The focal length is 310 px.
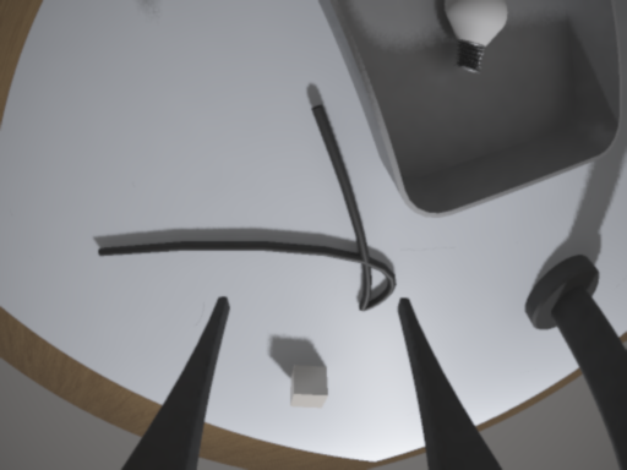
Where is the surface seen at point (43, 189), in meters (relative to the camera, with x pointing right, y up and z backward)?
(-0.201, 0.034, -0.164)

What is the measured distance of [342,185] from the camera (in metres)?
0.167

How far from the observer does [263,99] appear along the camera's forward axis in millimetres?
144

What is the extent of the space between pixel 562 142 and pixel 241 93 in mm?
187

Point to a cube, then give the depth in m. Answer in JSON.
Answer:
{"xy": [309, 386], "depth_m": 0.269}

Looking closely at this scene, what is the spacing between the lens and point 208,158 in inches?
6.35

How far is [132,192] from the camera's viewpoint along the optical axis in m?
0.171

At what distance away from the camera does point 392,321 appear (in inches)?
9.79

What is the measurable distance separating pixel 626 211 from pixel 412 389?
1.052 feet

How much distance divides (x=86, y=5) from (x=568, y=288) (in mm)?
415

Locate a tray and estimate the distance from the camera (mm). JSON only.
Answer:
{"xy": [492, 114], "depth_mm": 144}

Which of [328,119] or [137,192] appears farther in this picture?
[137,192]

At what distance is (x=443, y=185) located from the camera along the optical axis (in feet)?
0.501

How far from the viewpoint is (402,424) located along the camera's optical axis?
0.420 metres

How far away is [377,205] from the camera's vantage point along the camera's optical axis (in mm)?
182

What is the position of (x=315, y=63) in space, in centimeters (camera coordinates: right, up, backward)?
(0.1, 8.4, -13.3)

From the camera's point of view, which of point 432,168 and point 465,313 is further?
point 465,313

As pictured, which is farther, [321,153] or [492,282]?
[492,282]

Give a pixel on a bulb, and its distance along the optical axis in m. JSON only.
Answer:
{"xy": [474, 27], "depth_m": 0.098}

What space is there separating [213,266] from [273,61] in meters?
0.140
